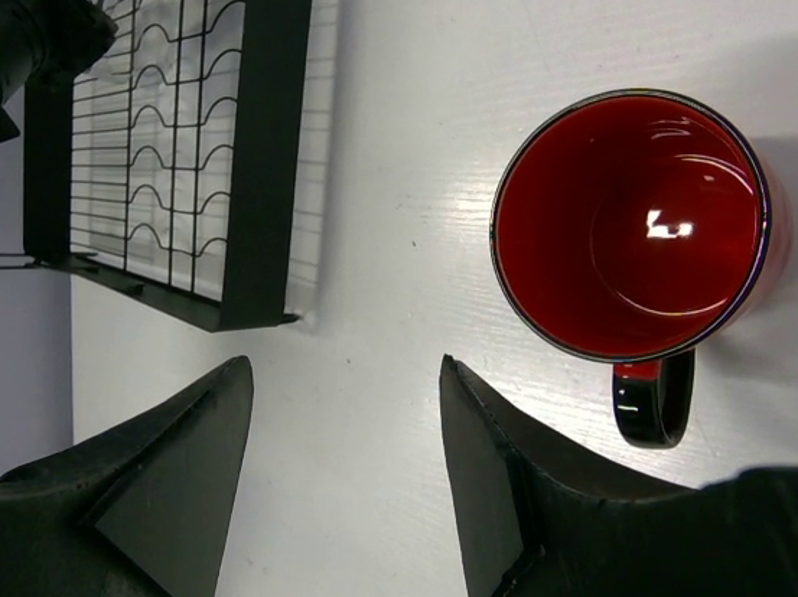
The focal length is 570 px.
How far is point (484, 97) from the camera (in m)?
0.30
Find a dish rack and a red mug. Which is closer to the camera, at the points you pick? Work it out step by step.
Dish rack: at (160, 159), depth ≈ 50.0 cm
Red mug: at (642, 221), depth ≈ 24.6 cm
Depths: 24.6 < 50.0
Answer: red mug
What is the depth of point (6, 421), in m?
0.72
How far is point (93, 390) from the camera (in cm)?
69.0
